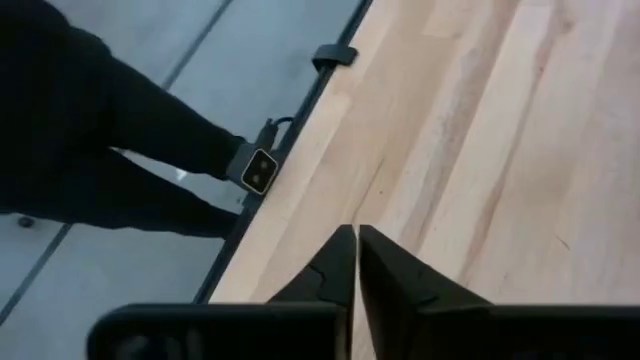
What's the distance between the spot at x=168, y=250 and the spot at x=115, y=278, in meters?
0.318 meters
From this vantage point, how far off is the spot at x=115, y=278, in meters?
1.543 meters
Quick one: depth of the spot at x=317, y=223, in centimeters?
34.6 centimeters
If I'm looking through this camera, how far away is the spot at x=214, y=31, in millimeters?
2074 millimeters
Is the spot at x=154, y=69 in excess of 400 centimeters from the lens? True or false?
False
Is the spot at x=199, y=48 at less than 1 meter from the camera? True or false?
False
